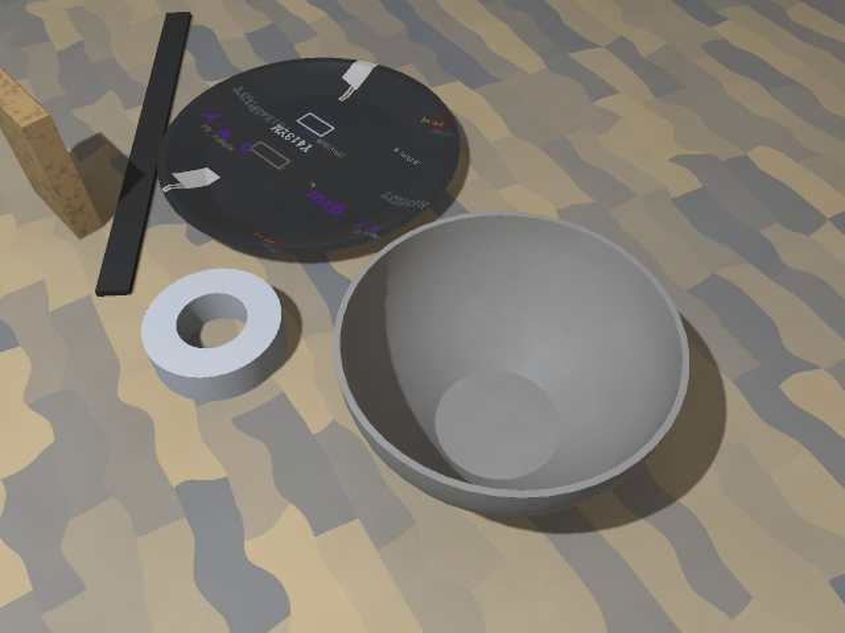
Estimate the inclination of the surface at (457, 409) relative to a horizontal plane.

0 deg

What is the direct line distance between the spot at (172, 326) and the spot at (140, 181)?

12 cm

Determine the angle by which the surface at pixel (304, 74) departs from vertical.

61 deg

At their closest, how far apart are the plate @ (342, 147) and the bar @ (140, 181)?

1 cm

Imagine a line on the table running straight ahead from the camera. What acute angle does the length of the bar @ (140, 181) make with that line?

3 deg

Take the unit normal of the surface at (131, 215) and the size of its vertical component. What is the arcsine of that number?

90 deg

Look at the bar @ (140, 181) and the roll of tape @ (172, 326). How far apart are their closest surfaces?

3 cm

